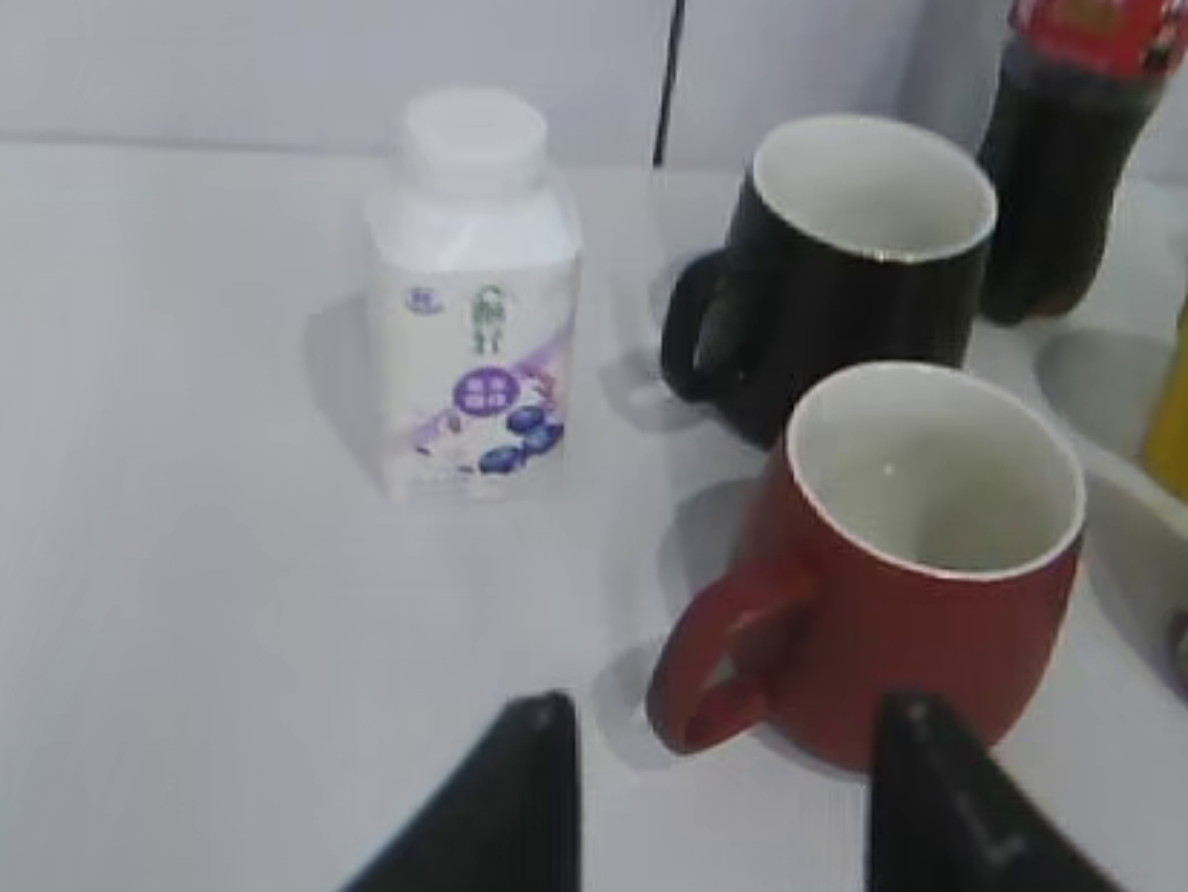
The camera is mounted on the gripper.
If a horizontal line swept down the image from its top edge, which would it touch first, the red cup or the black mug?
The black mug

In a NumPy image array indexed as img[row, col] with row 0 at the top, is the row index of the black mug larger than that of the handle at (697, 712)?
No

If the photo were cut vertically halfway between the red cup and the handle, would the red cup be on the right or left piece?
Right

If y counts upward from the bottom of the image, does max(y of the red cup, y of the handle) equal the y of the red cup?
Yes

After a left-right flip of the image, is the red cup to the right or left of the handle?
Left

